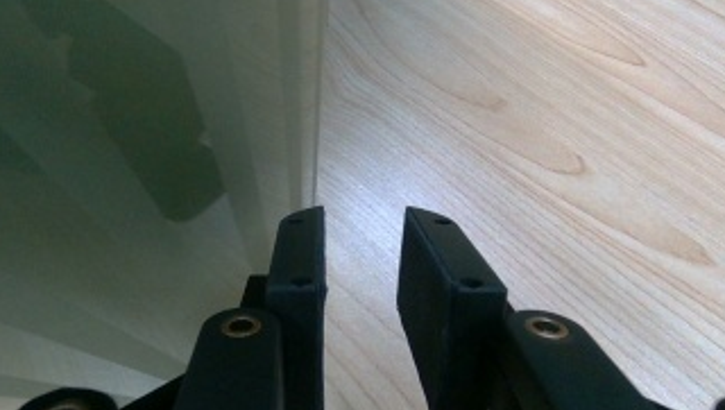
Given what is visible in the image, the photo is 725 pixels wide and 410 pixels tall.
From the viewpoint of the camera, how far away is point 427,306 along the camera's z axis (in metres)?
0.09

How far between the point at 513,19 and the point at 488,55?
27 millimetres

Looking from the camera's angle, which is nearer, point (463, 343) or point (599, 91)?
point (463, 343)

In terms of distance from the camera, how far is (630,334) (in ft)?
0.54

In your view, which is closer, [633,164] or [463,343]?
[463,343]

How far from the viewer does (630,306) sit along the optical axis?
0.558 ft

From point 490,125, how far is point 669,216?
7.2 cm

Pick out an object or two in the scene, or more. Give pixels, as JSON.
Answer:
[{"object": "bin", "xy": [62, 127]}]

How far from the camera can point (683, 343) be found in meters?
0.17

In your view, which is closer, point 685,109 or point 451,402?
point 451,402

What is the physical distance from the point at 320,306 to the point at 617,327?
129 millimetres

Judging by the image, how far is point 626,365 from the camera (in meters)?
0.16

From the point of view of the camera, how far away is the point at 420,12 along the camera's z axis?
241 mm

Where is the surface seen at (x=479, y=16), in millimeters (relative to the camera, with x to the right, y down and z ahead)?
(54, -88, 240)

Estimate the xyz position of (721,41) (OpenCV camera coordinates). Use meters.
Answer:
(0.154, -0.070, 0.232)

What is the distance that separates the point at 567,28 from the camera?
0.24 m

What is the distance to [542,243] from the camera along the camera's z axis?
18.2cm

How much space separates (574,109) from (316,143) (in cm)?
10.7
